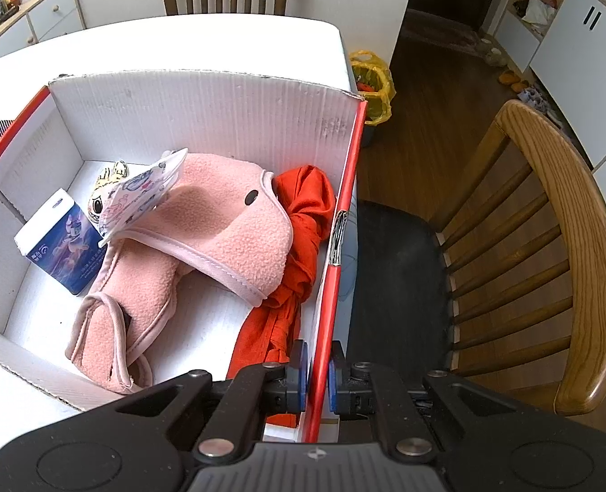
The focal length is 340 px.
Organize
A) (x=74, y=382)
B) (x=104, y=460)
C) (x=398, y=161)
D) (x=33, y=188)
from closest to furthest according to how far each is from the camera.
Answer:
(x=104, y=460), (x=74, y=382), (x=33, y=188), (x=398, y=161)

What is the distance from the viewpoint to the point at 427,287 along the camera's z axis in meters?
0.630

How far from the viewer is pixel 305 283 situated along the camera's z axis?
0.706 ft

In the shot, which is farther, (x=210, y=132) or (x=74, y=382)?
(x=210, y=132)

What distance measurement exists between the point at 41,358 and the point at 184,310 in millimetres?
136

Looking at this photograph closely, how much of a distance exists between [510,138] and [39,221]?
1.964 feet

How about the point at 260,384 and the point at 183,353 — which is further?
the point at 183,353

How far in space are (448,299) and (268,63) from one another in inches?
20.96

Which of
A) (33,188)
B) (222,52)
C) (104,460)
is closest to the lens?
(104,460)

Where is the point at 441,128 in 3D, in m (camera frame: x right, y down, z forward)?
(0.667, -0.584, 1.474)

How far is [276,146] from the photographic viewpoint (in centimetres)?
25.7

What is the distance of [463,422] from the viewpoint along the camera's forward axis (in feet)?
0.187

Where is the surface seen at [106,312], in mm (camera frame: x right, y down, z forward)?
(-121, 39, 178)

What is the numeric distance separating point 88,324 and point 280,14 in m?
1.135

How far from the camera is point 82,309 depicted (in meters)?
0.176

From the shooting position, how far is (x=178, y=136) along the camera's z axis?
0.864 ft

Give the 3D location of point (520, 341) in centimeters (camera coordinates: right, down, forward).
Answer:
(70.4, 30.0, 89.5)

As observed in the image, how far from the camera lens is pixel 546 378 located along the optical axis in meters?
0.871

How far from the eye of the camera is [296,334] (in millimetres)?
210

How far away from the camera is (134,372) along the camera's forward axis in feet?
0.626

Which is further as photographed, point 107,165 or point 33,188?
point 107,165

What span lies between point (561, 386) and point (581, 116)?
75.74 inches

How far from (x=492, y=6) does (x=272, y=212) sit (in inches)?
123.16
